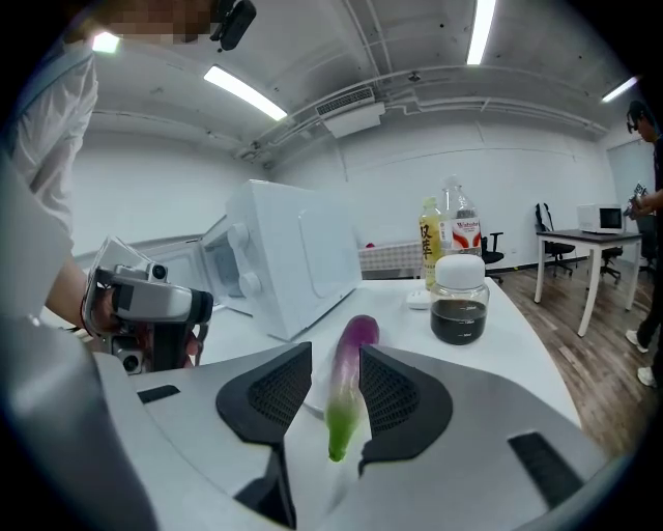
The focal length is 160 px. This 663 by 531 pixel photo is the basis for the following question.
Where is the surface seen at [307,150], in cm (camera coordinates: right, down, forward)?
(-50.3, -238.7, 276.2)

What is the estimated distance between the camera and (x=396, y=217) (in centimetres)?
246.4

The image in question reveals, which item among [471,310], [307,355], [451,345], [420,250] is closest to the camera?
[307,355]

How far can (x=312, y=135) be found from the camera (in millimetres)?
2555

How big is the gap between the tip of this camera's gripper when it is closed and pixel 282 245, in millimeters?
156

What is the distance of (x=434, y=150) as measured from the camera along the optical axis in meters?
1.95

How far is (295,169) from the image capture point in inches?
116.84

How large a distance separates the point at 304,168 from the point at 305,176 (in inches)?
7.28

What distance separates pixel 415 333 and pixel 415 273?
8.305 ft

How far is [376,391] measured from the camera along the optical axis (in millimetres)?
80

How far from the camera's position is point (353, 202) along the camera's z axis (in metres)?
2.70

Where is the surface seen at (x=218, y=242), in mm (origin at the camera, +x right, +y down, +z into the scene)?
(-349, -76, 416)

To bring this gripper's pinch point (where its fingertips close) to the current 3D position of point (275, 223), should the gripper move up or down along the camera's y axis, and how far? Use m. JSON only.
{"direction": "up", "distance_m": 0.115}

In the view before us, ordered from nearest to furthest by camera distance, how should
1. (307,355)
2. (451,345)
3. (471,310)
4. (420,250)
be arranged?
(307,355) → (471,310) → (451,345) → (420,250)

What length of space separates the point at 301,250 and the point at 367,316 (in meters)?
0.14

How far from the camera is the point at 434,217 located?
0.923ft

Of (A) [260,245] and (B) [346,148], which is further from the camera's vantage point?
(B) [346,148]

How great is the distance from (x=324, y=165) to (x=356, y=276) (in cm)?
305.4

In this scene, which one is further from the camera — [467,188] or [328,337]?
[467,188]

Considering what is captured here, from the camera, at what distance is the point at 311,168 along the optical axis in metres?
2.84

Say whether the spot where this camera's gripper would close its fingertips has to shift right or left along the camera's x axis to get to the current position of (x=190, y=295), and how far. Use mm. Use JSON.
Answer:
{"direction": "left", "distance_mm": 91}

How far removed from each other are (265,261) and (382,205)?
8.908 ft

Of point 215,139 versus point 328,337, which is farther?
point 215,139

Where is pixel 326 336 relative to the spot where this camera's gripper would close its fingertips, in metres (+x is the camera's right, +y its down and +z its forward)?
(-0.001, 0.062, 0.140)

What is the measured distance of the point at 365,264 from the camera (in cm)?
187.4

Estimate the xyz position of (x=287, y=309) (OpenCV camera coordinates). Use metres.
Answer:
(-0.065, 0.062, 0.220)

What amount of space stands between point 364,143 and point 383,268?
2.31 metres
